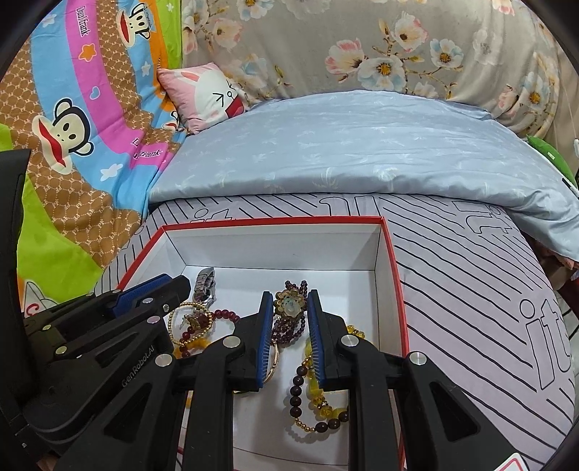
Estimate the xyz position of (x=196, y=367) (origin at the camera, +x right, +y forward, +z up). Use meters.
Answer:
(-0.034, 0.066, -0.044)

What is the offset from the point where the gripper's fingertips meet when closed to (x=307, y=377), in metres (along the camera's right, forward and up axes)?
(0.011, 0.016, -0.062)

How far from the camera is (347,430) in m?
0.111

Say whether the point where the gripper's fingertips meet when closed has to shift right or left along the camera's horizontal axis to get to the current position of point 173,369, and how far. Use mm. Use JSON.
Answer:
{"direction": "left", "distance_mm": 40}

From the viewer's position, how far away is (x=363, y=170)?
0.990 ft

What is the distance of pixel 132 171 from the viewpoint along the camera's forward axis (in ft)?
1.411

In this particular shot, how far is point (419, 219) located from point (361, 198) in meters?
0.089

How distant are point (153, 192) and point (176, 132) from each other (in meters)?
0.376

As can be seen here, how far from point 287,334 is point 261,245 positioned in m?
0.087

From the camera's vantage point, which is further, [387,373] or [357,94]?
[357,94]

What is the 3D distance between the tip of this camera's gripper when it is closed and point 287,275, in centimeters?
9.8

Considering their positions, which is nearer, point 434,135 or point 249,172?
point 249,172

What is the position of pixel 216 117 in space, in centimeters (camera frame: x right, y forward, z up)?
(-30.3, 78.2, 51.8)

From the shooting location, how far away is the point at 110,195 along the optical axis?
360 millimetres

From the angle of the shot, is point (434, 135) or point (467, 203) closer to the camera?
point (467, 203)

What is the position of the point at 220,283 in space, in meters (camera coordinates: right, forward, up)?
(-0.075, 0.233, -0.042)

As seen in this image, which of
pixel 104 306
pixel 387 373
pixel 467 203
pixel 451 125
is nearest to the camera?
pixel 387 373

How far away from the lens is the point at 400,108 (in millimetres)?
626

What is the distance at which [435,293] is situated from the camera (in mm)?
177

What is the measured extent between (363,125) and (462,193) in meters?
0.330

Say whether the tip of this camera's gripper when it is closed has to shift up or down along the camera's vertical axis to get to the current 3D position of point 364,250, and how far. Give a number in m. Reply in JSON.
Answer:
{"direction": "up", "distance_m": 0.030}

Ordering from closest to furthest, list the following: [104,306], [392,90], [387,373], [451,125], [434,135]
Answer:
[387,373] < [104,306] < [434,135] < [451,125] < [392,90]

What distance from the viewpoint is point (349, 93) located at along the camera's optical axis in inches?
31.33

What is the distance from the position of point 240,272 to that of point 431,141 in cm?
47.1

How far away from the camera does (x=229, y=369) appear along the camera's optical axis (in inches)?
2.56

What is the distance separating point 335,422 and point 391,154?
0.376 m

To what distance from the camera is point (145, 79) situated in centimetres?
50.4
